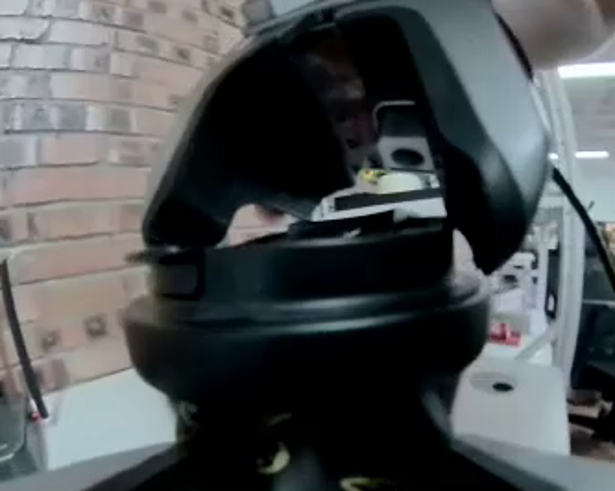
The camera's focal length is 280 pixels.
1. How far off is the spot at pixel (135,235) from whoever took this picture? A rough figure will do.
Its depth is about 0.45 meters.
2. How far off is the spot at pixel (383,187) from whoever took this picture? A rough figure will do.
I'd say 0.72 meters.
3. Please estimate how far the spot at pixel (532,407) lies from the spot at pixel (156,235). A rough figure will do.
Estimated: 0.37 meters.
